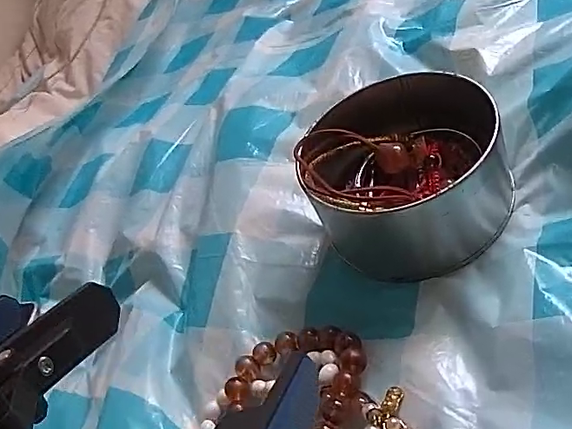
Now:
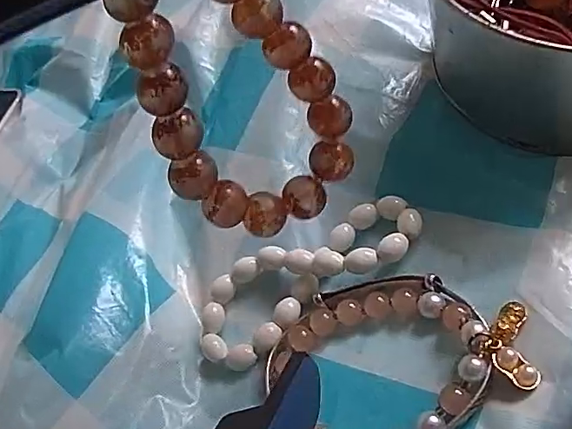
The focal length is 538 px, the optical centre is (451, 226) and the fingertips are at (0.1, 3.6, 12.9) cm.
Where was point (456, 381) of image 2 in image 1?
out of view
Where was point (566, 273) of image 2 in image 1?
[429, 361]
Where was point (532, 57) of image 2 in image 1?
[380, 221]
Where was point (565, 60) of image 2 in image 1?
[402, 216]
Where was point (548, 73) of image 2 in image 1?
[394, 228]
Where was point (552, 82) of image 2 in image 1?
[400, 233]
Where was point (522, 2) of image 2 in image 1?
[380, 170]
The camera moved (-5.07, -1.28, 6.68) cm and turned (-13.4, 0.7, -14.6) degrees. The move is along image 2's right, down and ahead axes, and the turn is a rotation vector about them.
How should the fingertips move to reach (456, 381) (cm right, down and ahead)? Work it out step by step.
Match in image 1: out of view, so can't triangulate
Depth by eye ~ 13.6 cm
Right of the camera = (x - centre x) * depth / focal length = (456 - 451) * 13.6 / 538 = 0.1 cm
Down from the camera = (y - centre y) * depth / focal length = (381 - 226) * 13.6 / 538 = 3.9 cm
Offset = (right, down, depth) - fingertips = (0.1, 3.9, 13.6) - (0.1, 3.6, 12.9) = (0.0, 0.3, 0.7) cm
Between the fingers? maybe
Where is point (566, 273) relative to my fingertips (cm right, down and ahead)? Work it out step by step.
Match in image 1: (429, 361)
Lens distortion: small
Corrected for the turn = (429, 361) rotated by (13.4, -0.7, 14.6) degrees = (406, 223)
Disparity in x = 406 - 566 = -160 px
Pixels from centre = 406 - 451 = -45 px
Depth = (focal length * move right - pixels from centre * move ahead) / disparity = (538 * (-5.07) - (-45) * 6.68) / (-160) = (-2727.66 - (-300.6)) / (-160) = -2427.06 / (-160) = 15.2 cm
Right of the camera = (x - centre x) * depth / focal length = (566 - 451) * 15.2 / 538 = 3.2 cm
Down from the camera = (y - centre y) * depth / focal length = (273 - 226) * 15.2 / 538 = 1.3 cm
Offset = (right, down, depth) - fingertips = (3.2, 1.3, 15.2) - (0.1, 3.6, 12.9) = (3.1, -2.3, 2.3) cm
Between the fingers? no
